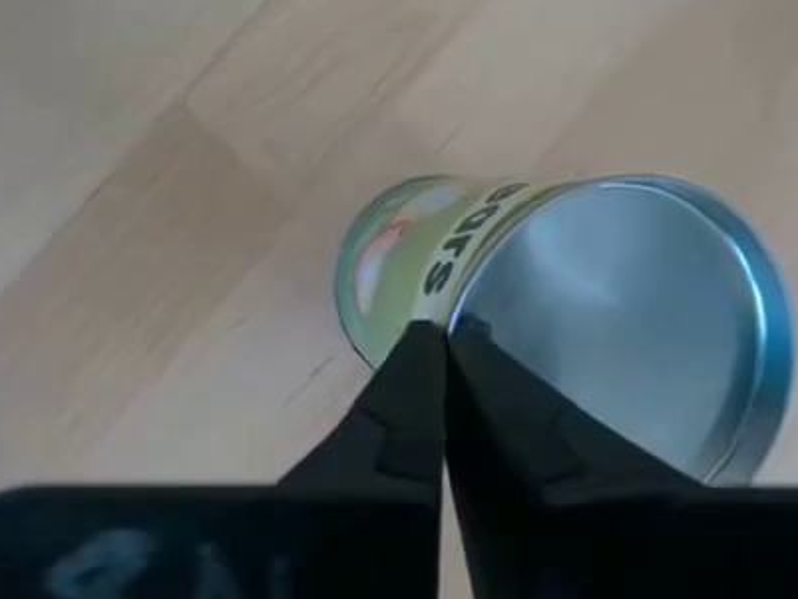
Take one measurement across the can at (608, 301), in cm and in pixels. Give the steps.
Actual span ≈ 10.6 cm
Edge pixels: (361, 215), (793, 366)
Span in the image = √((793 − 361)² + (366 − 215)²) = 458 px
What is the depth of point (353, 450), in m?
0.065
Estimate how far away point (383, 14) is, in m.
0.181
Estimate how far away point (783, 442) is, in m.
0.234
